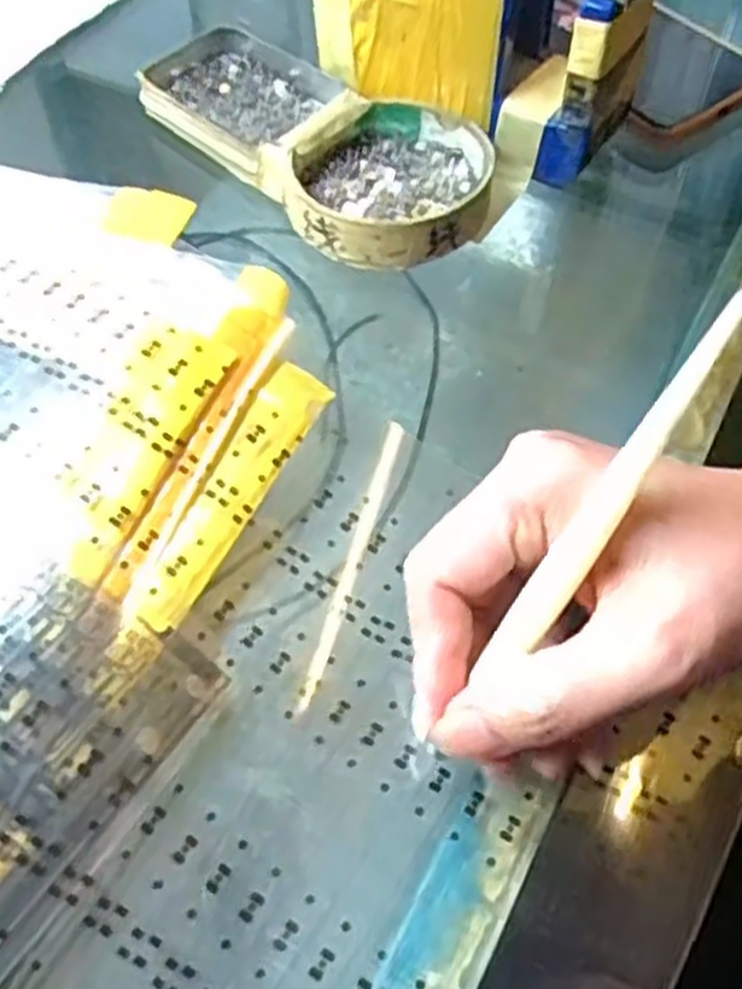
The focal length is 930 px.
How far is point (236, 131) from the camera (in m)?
0.404
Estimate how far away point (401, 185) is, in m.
0.369
